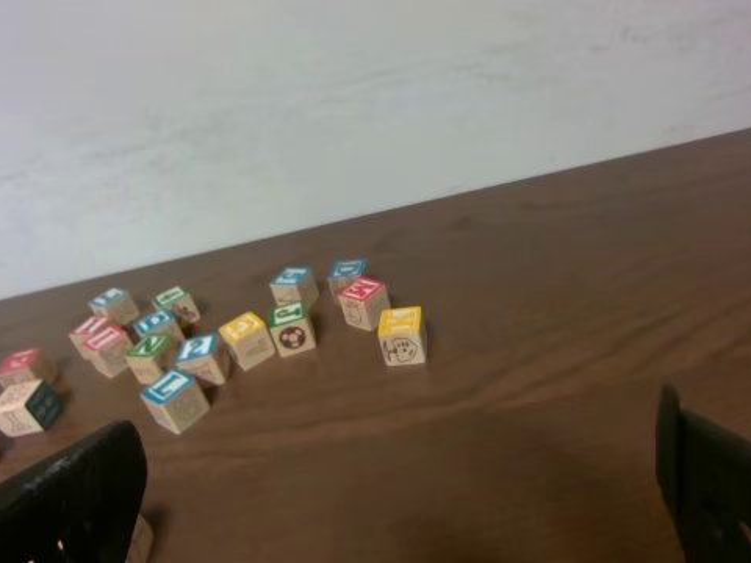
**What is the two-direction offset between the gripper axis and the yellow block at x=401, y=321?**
0.2 in right, 4.3 in down

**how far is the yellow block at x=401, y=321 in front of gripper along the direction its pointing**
Approx. 9.8 in

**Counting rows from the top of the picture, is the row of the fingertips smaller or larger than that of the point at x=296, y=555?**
Smaller

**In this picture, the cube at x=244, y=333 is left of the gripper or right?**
Left

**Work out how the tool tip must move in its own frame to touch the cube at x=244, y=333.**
4.6 in left, 5.2 in down, 10.6 in forward

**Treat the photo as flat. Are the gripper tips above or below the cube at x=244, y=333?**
Below

